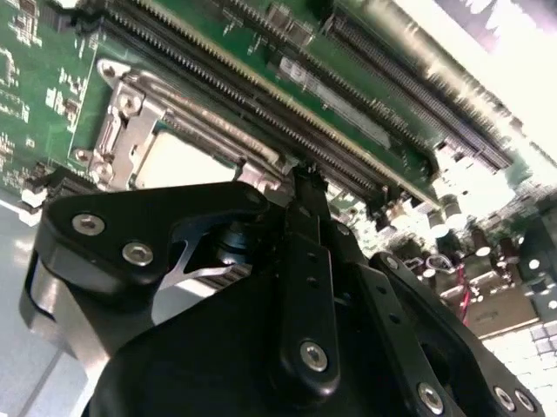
[request] How long would a straight line from pixel <392, 249> to pixel <162, 68> be?
(1) 14.7 centimeters (2) 26.1 centimeters
[reply] 1
[request] When you look at this picture and think about how far things are from the camera, which would you say is nearer, pixel <162, 68> or pixel <477, 392>?
(1) pixel <477, 392> (2) pixel <162, 68>
[reply] 1
[request] From this vantage point, how far off is pixel <392, 249>?
(1) 19.4 centimeters (2) 33.0 centimeters
[reply] 1
[request] I'd like to know how much farther pixel <340, 191> is than pixel <376, 364> from where the camera is.
(1) 5.1 centimeters (2) 33.3 centimeters (3) 9.6 centimeters (4) 17.8 centimeters
[reply] 3
[request] Which of pixel <480, 215> and pixel <277, 204> is the camera farther from?
(1) pixel <277, 204> (2) pixel <480, 215>
[reply] 2
